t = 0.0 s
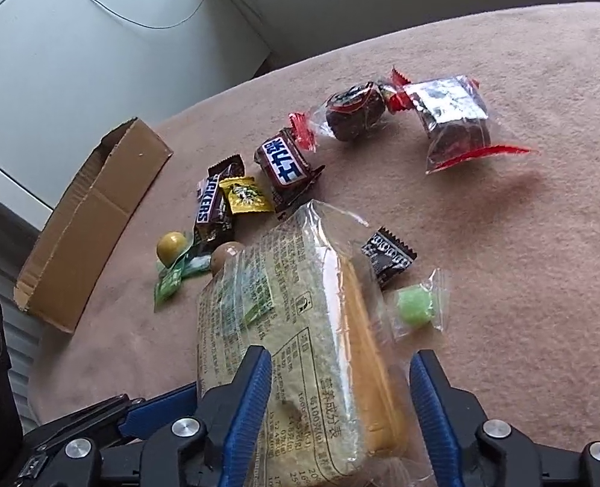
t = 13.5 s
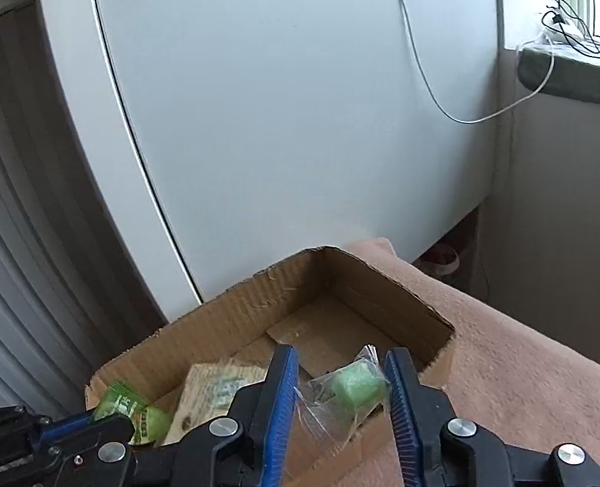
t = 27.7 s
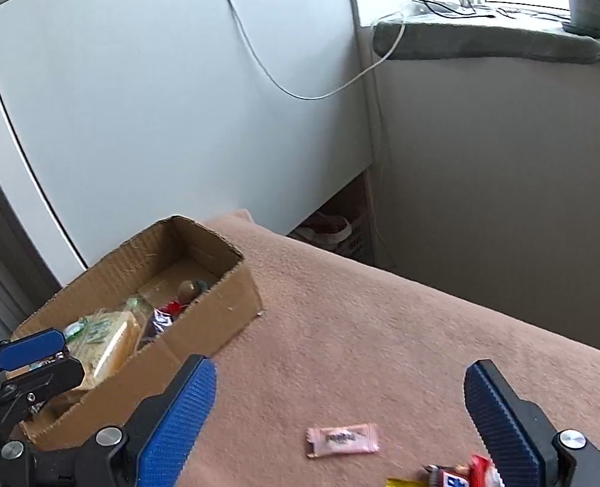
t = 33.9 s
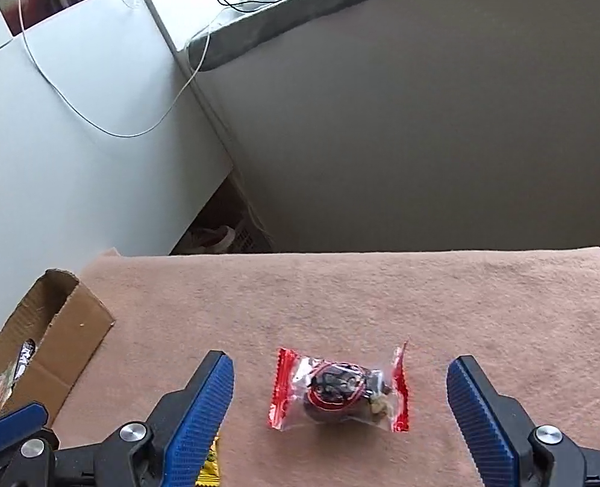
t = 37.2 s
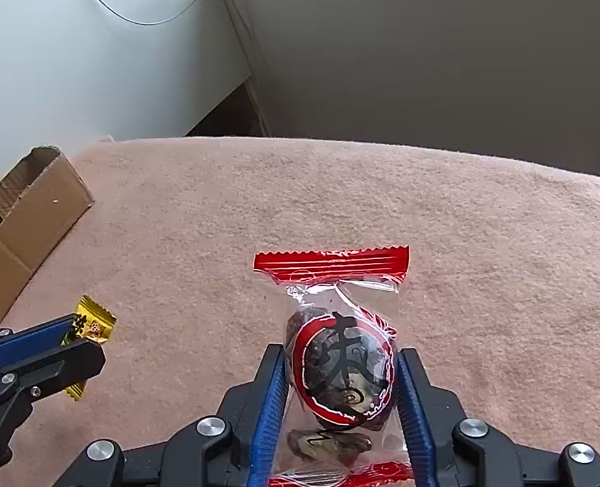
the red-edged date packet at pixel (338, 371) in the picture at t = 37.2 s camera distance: 99mm
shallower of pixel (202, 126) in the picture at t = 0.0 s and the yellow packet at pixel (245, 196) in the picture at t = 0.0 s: The yellow packet at pixel (245, 196) in the picture at t = 0.0 s
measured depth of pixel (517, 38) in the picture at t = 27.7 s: 459mm
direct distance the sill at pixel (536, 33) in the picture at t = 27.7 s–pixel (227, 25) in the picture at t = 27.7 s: 476mm
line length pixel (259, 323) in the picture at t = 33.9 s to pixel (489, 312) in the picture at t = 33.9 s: 173mm
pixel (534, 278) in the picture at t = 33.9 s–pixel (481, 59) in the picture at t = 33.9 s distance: 447mm
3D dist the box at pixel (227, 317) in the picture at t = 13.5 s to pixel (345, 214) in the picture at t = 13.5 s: 199mm
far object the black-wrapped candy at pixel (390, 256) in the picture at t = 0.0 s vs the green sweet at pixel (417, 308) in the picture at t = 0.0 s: The black-wrapped candy
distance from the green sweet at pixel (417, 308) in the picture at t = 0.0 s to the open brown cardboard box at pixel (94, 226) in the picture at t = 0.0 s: 351mm
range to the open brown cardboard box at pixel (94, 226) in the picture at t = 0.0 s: 360mm
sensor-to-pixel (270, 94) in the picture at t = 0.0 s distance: 354mm
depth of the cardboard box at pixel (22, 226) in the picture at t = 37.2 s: 272mm
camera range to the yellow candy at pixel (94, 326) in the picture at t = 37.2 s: 158mm
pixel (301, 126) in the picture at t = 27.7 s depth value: 633mm
